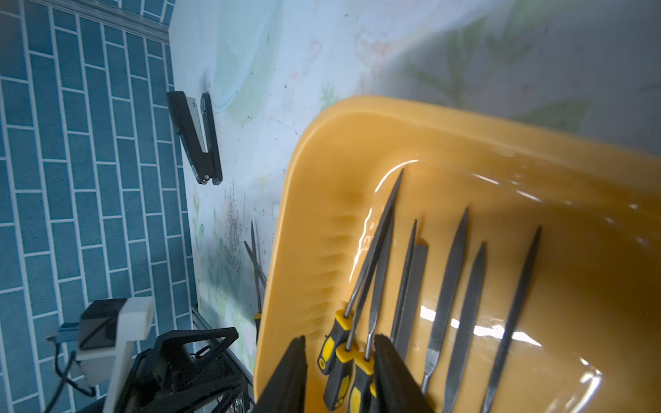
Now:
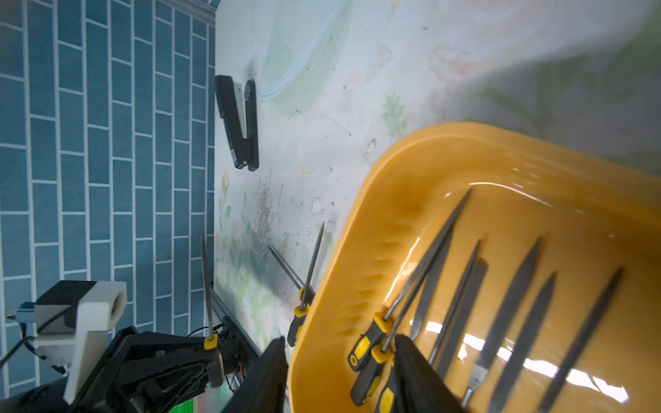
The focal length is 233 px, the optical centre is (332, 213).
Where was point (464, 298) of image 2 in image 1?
[411, 282]
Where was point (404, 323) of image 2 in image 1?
[363, 317]
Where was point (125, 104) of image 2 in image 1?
[83, 134]
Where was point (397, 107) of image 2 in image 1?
[332, 98]
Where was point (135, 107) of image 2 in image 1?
[94, 136]
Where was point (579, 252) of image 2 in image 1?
[503, 217]
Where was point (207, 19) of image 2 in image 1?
[161, 38]
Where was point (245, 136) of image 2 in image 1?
[205, 150]
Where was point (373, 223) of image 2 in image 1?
[308, 218]
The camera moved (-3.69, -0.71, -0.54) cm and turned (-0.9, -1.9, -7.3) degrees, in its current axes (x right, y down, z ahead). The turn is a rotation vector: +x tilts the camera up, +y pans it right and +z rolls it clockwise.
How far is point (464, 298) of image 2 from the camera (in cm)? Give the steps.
Match in image 1: (411, 282)
Lens distortion: small
Without the rotation = (411, 282) rotated by (0.9, 1.9, 7.3) degrees = (410, 289)
Disparity in x = 410 − 464 = -54 px
Pixels from centre = 410 − 332 = 78 px
Depth = (focal length × move right − pixels from centre × move ahead) ÷ disparity = (233 × (-3.69) − 78 × (-0.54)) ÷ (-54) = (-859.77 − (-42.12)) ÷ (-54) = -817.65 ÷ (-54) = 15.1 cm
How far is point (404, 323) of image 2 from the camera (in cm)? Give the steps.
Match in image 1: (363, 317)
Lens distortion: small, but non-square pixels can throw off triangulation
Depth by eye ≈ 18.2 cm
